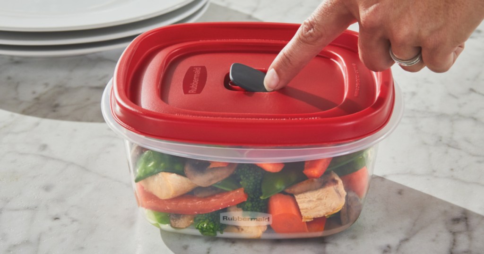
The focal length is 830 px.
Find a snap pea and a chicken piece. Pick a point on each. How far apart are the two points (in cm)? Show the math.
Snap pea: pixel (158, 164), depth: about 47.5 cm
Chicken piece: pixel (167, 184), depth: about 47.4 cm
Offset in the image plane: about 1.3 cm
Depth offset = 47.5 - 47.4 = 0.1 cm
Distance = sqrt(offset in the image plane^2 + depth offset^2) = sqrt(1.3^2 + 0.1^2) = 1.3 cm
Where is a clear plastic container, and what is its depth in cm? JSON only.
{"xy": [251, 163], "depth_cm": 46.9}
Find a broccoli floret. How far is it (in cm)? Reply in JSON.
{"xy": [251, 188], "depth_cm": 47.5}
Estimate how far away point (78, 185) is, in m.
0.548
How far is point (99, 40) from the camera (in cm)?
63.0
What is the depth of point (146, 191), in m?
0.491
